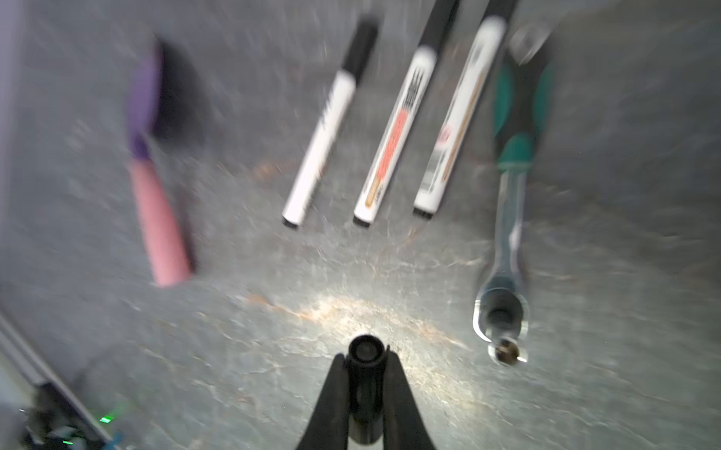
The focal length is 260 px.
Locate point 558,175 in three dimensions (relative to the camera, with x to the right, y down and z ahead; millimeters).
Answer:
(106, -25, 140)

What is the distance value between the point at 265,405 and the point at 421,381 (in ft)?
0.449

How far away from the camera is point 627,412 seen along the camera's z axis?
136 millimetres

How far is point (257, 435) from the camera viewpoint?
226 mm

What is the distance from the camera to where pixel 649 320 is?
0.131 metres

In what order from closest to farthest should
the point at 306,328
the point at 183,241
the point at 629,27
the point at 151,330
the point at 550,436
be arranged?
the point at 629,27
the point at 550,436
the point at 306,328
the point at 183,241
the point at 151,330

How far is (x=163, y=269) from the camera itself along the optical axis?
0.223m

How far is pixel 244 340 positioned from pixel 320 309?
81mm

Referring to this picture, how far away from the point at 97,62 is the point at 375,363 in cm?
39.3

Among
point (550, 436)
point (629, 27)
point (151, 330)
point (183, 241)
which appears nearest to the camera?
point (629, 27)

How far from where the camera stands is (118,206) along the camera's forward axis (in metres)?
0.273

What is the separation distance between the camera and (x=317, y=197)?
191 mm

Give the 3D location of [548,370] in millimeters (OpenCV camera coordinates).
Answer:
(105, 76, 148)

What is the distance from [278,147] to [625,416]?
258mm

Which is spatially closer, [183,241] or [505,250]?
[505,250]

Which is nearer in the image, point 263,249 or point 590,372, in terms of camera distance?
point 590,372

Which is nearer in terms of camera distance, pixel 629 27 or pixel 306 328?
pixel 629 27

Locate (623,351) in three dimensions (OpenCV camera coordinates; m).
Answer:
(0.136, 0.061, 0.136)

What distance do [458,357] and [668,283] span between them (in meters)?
0.109

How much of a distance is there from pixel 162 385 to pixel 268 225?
20.7cm

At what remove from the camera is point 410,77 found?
0.518ft

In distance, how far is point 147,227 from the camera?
22.1 cm

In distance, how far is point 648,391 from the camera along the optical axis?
0.437ft
